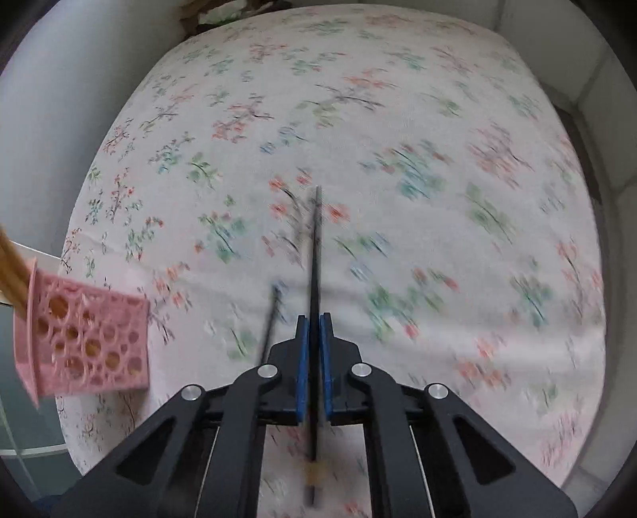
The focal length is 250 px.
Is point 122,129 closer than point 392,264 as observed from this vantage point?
No

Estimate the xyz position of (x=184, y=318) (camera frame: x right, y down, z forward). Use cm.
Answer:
(-8.2, 3.5, 13.9)

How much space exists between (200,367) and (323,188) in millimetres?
131

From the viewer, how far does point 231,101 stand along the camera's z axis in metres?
0.174

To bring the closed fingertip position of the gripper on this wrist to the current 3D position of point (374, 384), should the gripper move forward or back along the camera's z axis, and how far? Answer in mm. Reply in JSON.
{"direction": "back", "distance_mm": 56}

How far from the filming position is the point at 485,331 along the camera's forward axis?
0.104 meters

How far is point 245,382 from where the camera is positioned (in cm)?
7.2

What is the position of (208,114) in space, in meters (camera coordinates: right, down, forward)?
(-0.094, -0.133, 0.176)

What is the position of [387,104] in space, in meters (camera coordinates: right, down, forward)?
(0.053, -0.113, 0.143)

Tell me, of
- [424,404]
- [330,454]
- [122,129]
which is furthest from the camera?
[122,129]

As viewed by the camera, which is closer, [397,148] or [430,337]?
[430,337]

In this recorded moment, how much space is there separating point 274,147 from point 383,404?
158 millimetres

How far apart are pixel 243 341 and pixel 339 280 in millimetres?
63

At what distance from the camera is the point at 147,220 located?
163 mm

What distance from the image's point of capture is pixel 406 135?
0.136m

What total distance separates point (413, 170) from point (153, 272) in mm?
187

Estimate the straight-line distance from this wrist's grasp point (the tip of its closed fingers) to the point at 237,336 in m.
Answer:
0.044

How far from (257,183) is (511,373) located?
0.193 meters

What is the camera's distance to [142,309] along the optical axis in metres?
0.142

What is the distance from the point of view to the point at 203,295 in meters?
0.140

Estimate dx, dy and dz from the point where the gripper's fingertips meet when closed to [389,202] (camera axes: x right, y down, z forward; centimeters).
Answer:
(4.1, -7.0, 0.0)

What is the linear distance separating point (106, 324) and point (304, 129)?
183mm

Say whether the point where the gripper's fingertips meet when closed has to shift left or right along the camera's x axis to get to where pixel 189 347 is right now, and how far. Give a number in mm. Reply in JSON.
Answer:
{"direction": "left", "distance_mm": 79}

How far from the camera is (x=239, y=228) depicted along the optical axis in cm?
14.4

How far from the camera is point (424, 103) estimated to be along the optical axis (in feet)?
0.453

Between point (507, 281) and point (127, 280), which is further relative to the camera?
point (127, 280)

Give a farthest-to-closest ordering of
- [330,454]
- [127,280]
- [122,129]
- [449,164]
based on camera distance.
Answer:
[122,129] > [127,280] > [449,164] > [330,454]
